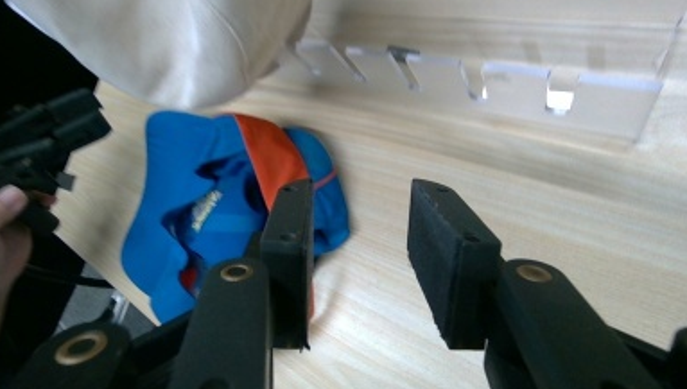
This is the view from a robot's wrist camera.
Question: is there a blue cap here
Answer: yes

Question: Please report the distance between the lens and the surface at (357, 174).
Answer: about 27.6 centimeters

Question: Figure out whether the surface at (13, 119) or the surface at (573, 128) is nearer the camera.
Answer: the surface at (573, 128)

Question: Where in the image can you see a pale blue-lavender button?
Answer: can't see any pale blue-lavender button

